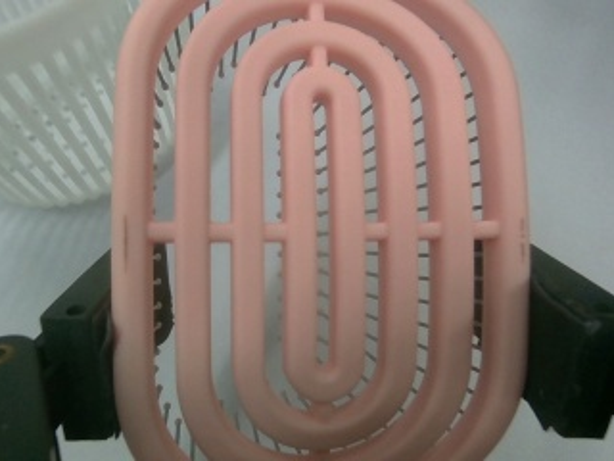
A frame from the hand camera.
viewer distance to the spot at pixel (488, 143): 71mm
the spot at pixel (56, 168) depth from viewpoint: 153mm
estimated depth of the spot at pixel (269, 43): 70mm
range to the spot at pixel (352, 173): 69mm
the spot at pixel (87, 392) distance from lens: 62mm
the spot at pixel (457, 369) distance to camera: 69mm
